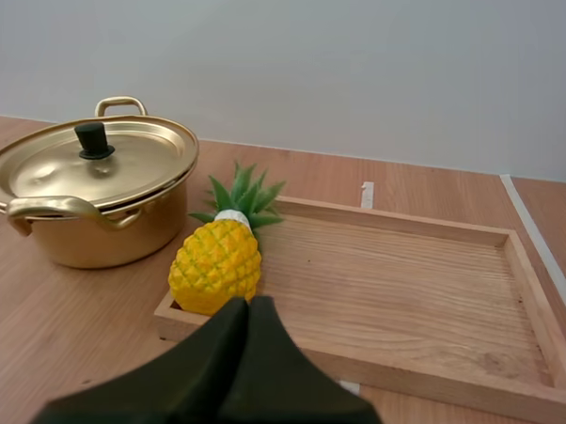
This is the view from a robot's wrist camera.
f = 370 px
the tray at (412,295) range from camera - 10.8 inches
sensor-to-spot at (534,383) distance - 8.6 inches
the pineapple at (216,267) camera depth - 8.8 inches
